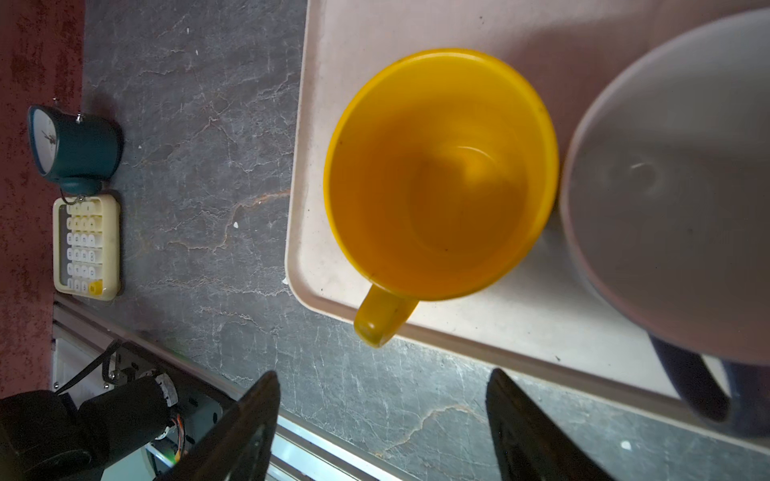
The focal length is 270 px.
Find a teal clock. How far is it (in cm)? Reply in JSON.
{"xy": [70, 145], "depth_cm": 31.0}
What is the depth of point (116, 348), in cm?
33.7
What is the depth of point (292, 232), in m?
0.231
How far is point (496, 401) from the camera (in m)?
0.089
